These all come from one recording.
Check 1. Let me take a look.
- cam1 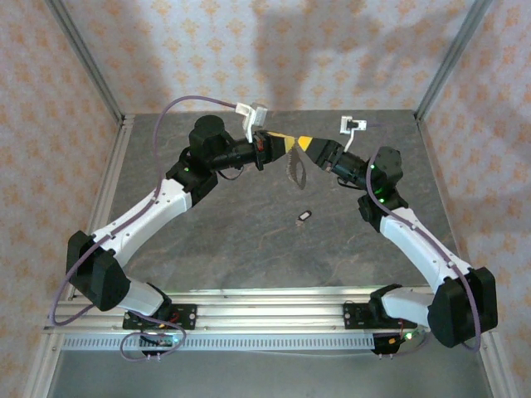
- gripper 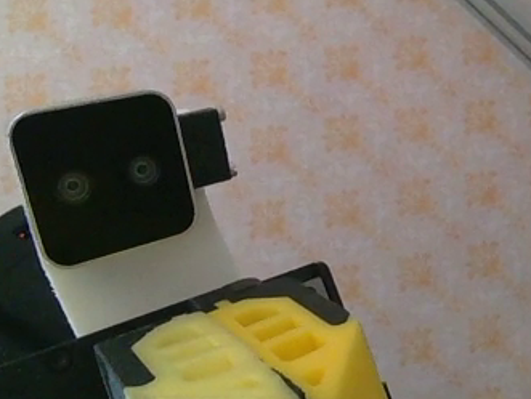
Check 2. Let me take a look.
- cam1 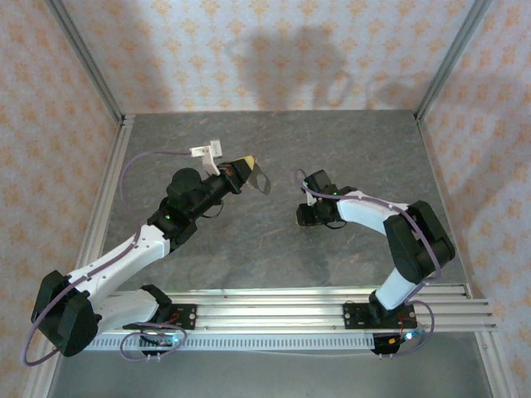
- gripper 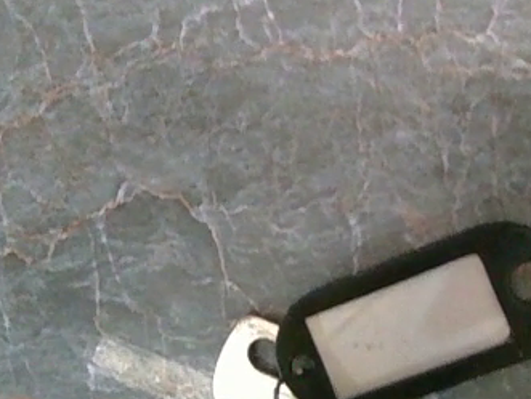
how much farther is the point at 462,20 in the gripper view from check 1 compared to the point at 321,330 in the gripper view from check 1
0.674 m
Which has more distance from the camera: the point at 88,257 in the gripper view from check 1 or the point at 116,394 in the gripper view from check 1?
the point at 88,257 in the gripper view from check 1
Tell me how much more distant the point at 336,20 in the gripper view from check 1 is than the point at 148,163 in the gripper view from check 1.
0.622 m
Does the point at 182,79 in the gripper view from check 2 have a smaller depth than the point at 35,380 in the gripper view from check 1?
yes
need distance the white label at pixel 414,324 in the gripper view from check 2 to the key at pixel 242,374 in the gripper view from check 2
0.032 m
